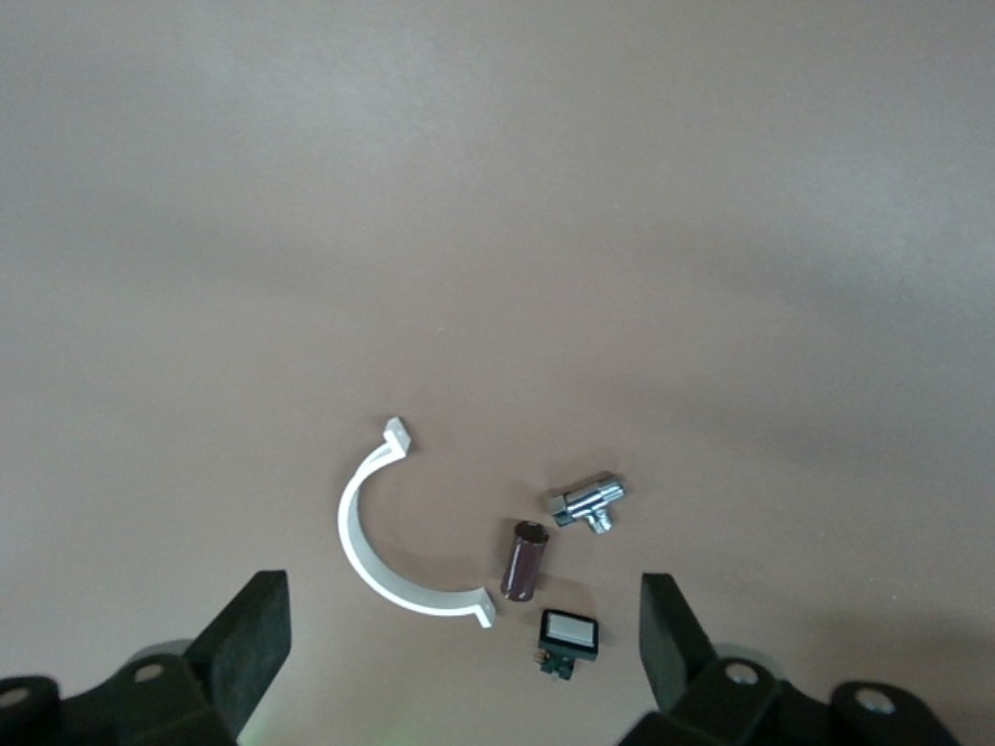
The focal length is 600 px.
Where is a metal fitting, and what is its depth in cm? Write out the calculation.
Location: (585, 504)
Endpoints: (557, 523), (620, 498)
Size in the image = √((620 − 557)² + (523 − 498)²) = 68 px
Real size ≈ 5.5 cm
Depth = focal length × real size ÷ size in the image = 600 × 5.5 ÷ 68 = 48.5 cm
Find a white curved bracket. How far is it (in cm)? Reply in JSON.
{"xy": [381, 578], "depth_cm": 52.4}
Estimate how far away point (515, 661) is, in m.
0.55
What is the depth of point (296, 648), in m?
0.58
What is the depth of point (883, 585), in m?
0.48
